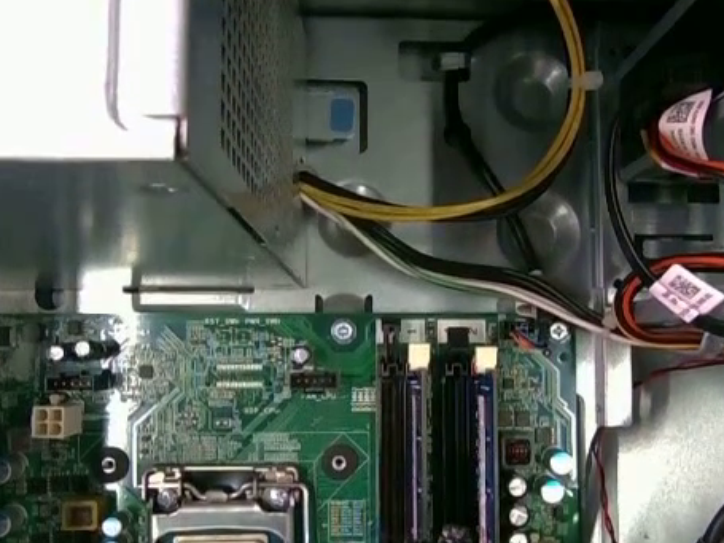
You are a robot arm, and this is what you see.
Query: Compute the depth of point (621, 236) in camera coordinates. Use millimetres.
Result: 159mm
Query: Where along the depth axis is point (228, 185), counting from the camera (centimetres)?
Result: 9.8cm
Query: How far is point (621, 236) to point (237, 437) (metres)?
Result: 0.134m
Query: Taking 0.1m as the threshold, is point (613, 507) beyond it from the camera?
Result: Yes
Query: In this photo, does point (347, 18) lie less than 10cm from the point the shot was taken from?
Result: No
